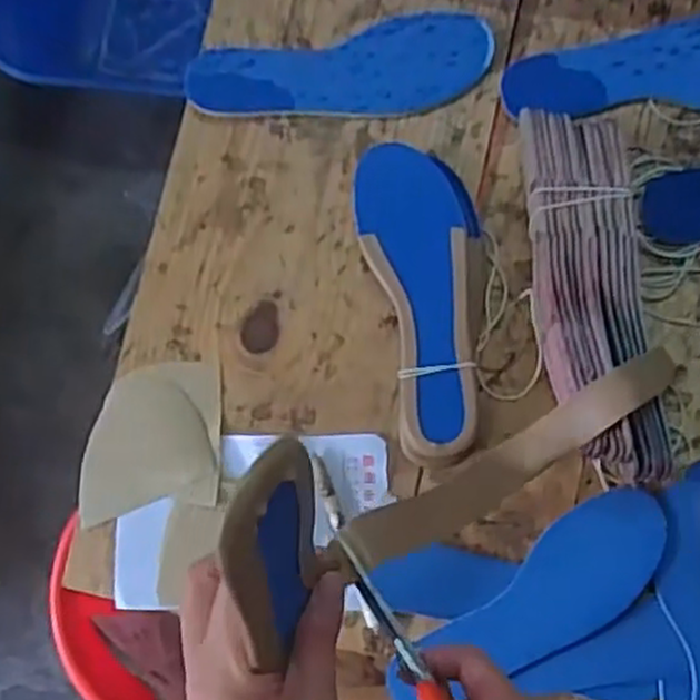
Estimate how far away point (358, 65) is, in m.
0.677
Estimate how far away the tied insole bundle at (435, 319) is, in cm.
64.3
